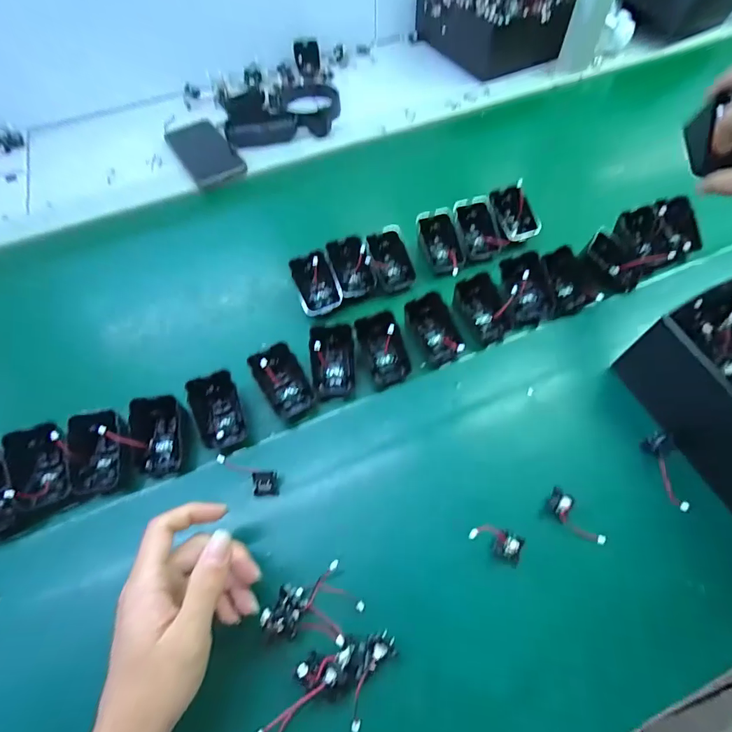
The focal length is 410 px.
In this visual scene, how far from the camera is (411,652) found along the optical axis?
30.8 cm

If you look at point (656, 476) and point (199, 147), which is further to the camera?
point (199, 147)

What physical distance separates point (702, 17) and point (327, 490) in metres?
1.043

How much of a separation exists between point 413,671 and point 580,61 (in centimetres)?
89.9

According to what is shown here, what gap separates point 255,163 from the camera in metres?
0.595

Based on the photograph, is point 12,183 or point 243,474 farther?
point 12,183

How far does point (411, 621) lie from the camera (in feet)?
1.043

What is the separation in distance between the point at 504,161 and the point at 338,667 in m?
0.917

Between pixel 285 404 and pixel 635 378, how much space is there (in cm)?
32.7

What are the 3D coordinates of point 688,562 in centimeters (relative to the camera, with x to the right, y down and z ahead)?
(25.5, 15.6, 32.4)

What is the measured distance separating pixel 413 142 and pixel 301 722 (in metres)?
0.903

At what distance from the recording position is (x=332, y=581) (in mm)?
329

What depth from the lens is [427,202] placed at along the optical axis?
2.957 feet

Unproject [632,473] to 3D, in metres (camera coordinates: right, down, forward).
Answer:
(0.232, 0.093, 0.357)

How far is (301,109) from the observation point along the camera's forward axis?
0.640 m

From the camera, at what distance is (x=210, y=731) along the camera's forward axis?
275 mm

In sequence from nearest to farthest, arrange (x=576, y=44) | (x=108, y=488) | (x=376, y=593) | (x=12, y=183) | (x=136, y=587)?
(x=136, y=587) < (x=376, y=593) < (x=108, y=488) < (x=12, y=183) < (x=576, y=44)

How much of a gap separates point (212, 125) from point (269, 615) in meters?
0.682

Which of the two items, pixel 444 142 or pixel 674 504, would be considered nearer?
pixel 674 504

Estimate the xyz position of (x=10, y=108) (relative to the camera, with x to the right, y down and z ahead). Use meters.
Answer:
(-0.603, -0.436, 0.695)

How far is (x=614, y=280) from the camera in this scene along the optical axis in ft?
1.450

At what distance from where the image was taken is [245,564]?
0.296 meters

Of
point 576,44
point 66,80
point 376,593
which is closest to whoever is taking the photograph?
point 376,593
